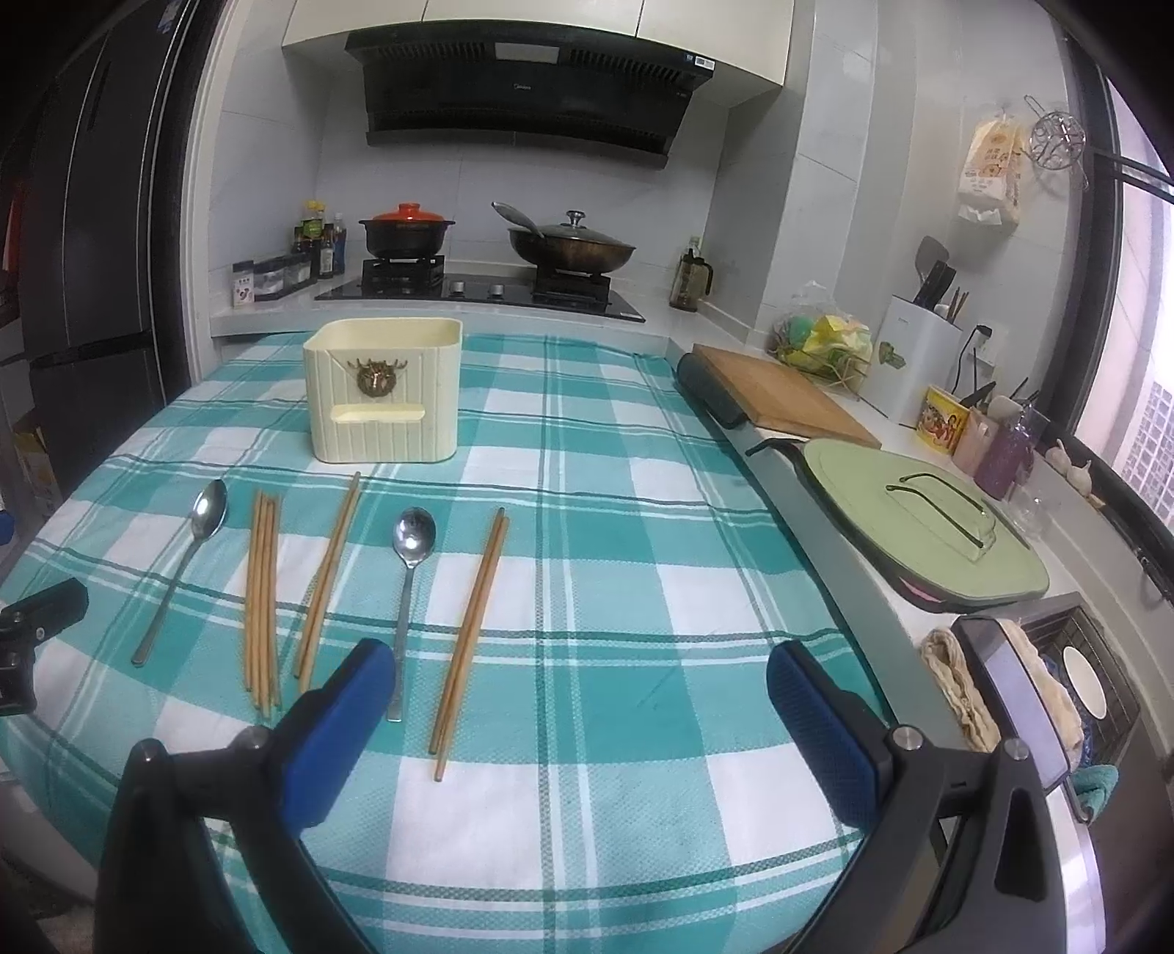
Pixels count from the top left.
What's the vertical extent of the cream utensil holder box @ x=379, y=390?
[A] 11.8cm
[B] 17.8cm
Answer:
A
